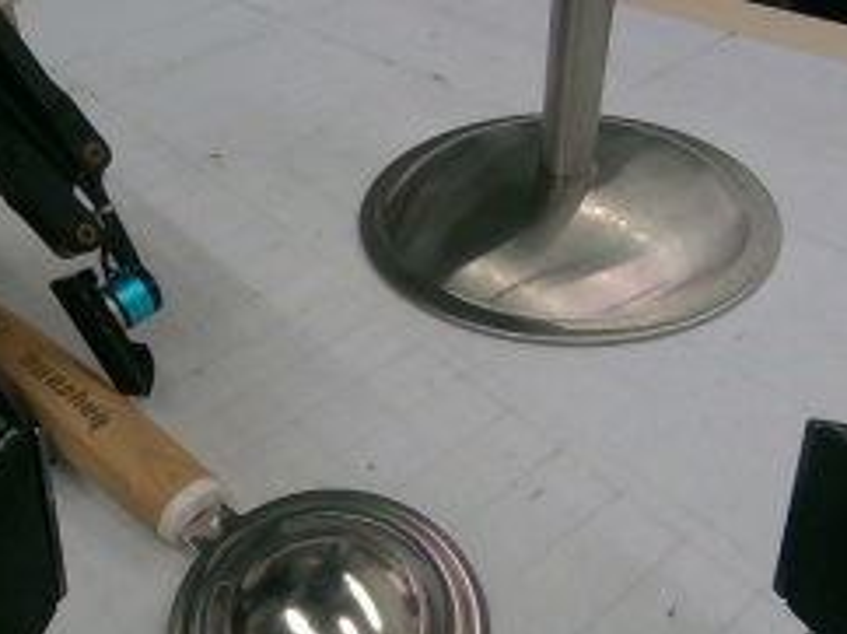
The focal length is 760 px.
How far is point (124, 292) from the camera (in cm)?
21.8
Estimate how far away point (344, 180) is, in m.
0.312
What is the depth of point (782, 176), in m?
0.281
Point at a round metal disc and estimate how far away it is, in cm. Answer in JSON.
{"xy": [610, 253], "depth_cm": 25.2}
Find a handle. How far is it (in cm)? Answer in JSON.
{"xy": [110, 443], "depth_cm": 19.6}
